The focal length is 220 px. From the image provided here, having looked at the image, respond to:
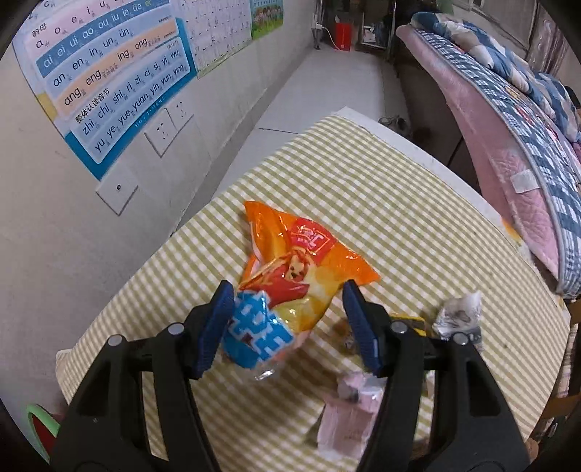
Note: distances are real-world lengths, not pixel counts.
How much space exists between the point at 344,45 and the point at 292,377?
2.178 meters

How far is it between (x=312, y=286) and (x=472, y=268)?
6.76 inches

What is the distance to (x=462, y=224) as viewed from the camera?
7.06 inches

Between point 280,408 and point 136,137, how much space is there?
0.519 metres

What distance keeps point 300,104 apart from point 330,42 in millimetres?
1141

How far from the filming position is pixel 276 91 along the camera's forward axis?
3.381 ft

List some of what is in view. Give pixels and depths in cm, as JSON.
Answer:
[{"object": "orange snack bag", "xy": [291, 268], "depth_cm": 11.3}]

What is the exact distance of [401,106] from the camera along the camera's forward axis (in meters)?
1.014

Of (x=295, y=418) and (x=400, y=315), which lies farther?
(x=400, y=315)

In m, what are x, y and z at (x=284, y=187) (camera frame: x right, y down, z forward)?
(-0.004, -0.037, 0.202)

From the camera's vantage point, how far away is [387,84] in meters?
1.144

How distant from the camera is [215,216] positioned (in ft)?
0.622

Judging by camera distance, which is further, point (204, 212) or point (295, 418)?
point (204, 212)

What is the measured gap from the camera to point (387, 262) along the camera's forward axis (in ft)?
0.547

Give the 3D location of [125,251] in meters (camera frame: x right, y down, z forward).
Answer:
(-0.381, 0.053, 0.416)

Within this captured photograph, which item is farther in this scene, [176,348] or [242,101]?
[242,101]

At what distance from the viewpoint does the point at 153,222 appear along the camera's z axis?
1.634 ft

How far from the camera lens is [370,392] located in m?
0.096
